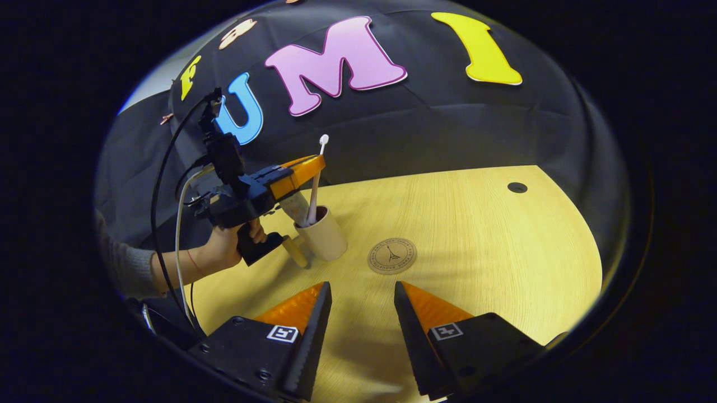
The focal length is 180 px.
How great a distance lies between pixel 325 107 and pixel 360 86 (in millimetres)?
126

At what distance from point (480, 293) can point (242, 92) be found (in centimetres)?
86.6

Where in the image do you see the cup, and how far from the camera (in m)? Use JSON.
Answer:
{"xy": [323, 238], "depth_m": 0.312}

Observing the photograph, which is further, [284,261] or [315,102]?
[315,102]

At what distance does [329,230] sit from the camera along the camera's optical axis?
31.7 centimetres

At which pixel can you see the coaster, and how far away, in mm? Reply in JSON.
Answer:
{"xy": [392, 256], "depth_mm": 293}

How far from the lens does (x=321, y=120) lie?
18.66 inches

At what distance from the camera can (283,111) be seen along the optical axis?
0.47m

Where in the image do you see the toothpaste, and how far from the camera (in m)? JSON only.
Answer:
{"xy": [294, 206], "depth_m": 0.280}

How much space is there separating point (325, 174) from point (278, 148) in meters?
0.21

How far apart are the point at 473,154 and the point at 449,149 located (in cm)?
7.4

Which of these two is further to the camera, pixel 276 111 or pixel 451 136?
pixel 276 111

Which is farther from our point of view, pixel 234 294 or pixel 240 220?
pixel 234 294

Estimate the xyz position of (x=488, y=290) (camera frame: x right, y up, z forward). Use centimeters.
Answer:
(16.8, -12.3, 16.7)

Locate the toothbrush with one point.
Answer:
(315,187)

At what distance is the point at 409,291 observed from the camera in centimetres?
12.6

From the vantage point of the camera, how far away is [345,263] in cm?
31.6

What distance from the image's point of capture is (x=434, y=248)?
0.892ft

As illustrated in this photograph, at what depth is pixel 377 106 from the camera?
40.3cm

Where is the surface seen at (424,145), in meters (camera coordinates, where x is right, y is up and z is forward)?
(0.181, 0.195, 0.455)

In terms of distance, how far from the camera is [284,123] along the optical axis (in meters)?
0.51
